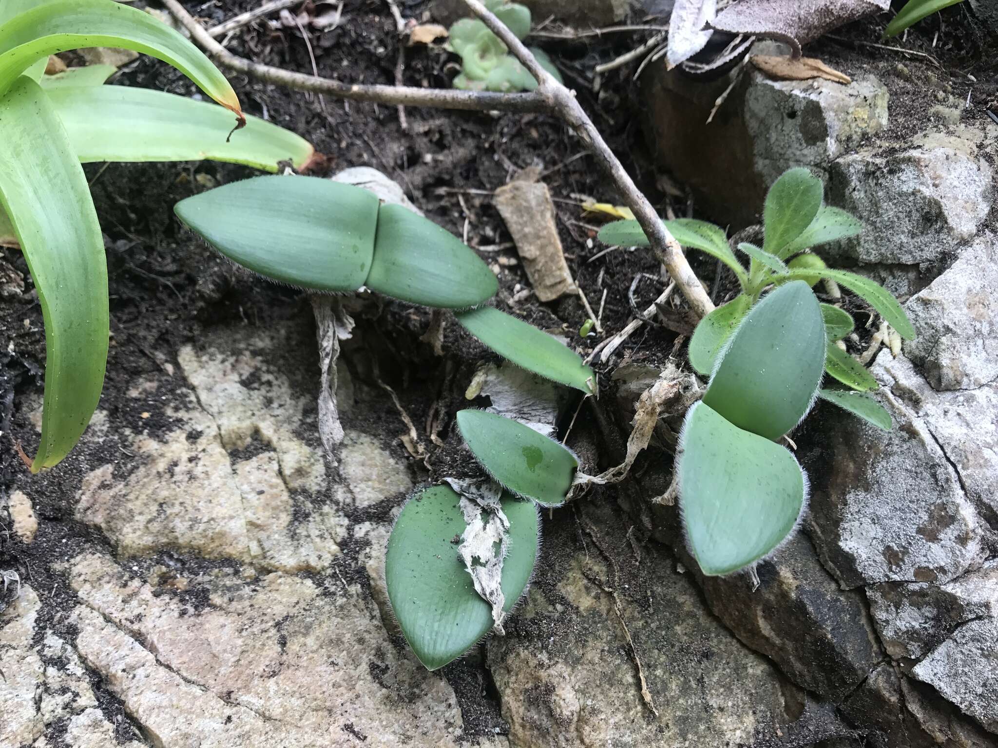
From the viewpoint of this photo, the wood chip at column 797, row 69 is 30.9 centimeters away.
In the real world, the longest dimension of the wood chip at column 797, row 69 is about 3.8 centimeters.
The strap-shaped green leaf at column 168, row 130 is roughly 2.4 centimeters across.
